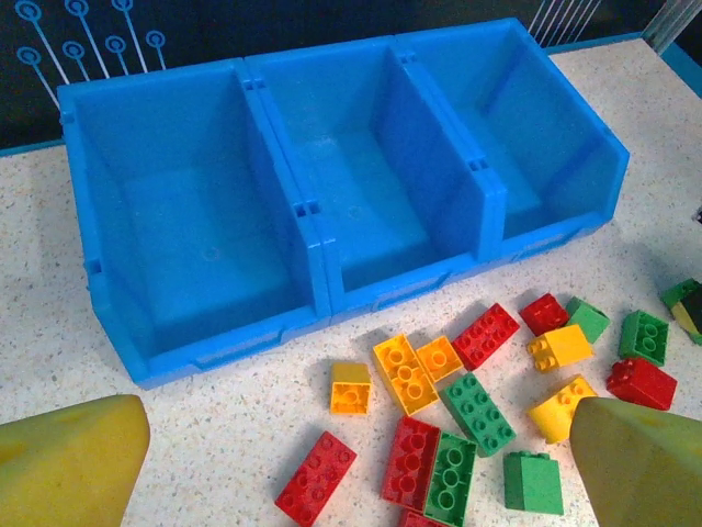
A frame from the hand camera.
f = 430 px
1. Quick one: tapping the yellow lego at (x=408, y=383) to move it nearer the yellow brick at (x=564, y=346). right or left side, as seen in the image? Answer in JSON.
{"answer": "left"}
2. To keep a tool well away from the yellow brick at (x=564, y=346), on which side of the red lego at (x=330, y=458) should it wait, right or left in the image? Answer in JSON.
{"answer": "left"}
